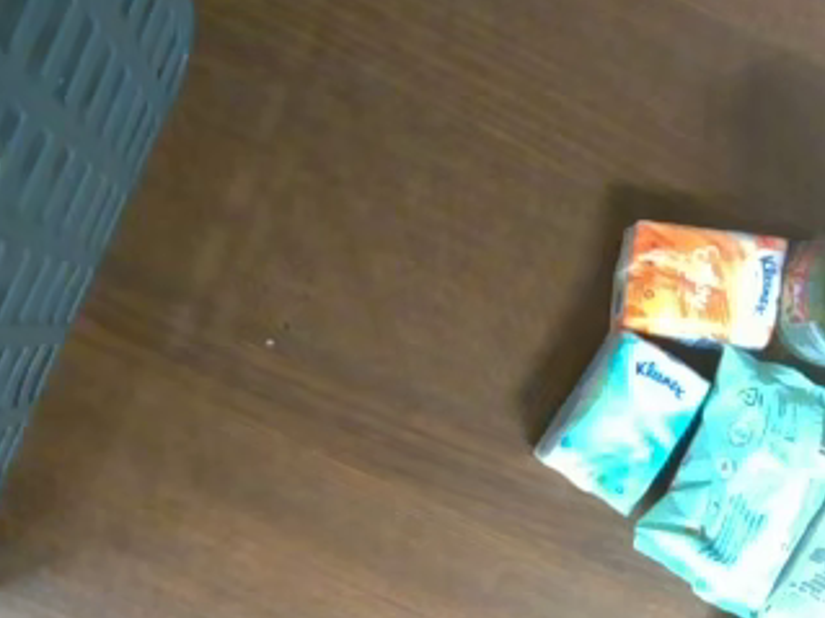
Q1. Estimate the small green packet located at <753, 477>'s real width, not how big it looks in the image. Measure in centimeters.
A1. 6.3 centimeters

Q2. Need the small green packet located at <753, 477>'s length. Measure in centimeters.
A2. 11.4 centimeters

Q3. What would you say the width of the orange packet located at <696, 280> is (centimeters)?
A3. 7.6 centimeters

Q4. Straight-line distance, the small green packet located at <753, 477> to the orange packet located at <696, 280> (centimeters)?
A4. 9.5 centimeters

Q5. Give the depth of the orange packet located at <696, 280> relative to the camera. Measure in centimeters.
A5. 39.7 centimeters

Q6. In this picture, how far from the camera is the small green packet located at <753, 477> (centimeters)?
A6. 38.4 centimeters

